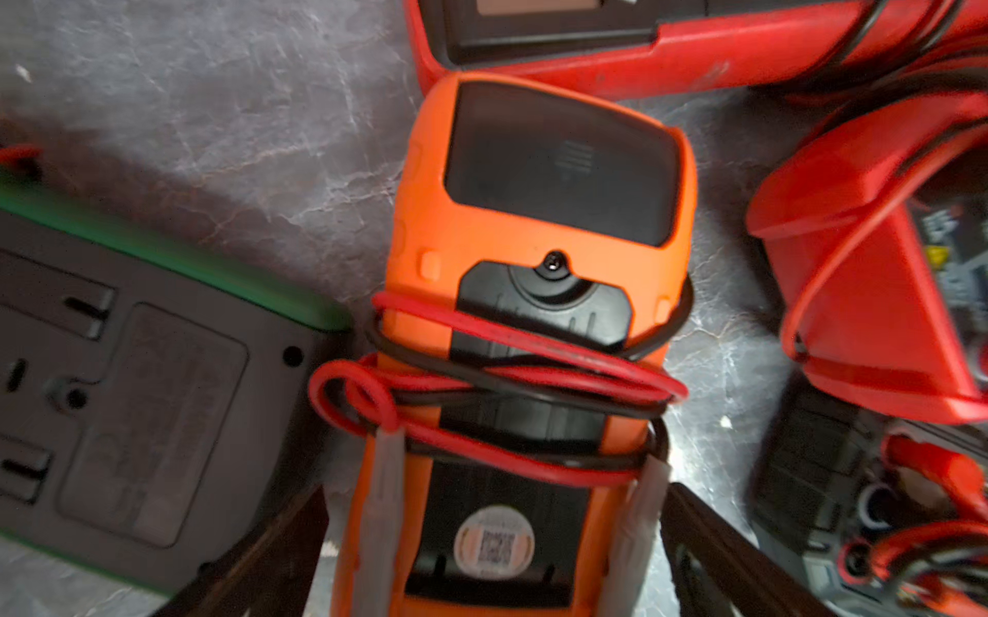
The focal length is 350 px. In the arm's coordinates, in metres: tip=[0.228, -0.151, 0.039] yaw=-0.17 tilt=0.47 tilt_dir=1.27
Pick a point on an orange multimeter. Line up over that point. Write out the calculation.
Orange multimeter: at (534, 239)
Spot straight below the gripper: (490, 502)
Error right in the picture ~ 0.009 m
Error up in the picture ~ 0.064 m
Picture right, in the arm's axes = (cos(yaw), sin(yaw)) = (cos(-0.17), sin(-0.17)) = (0.986, -0.169)
Picture up, in the arm's axes = (-sin(yaw), cos(yaw)) = (0.169, 0.986)
Move = error right * picture right + error up * picture up = 0.009 * (0.986, -0.169) + 0.064 * (0.169, 0.986) = (0.020, 0.062) m
Target = tip + move = (0.228, -0.151) + (0.020, 0.062) = (0.248, -0.089) m
Distance to move = sqrt(0.020**2 + 0.062**2) = 0.065 m
Lined up before moving (within 0.02 m)? 0.065 >= 0.02, so no
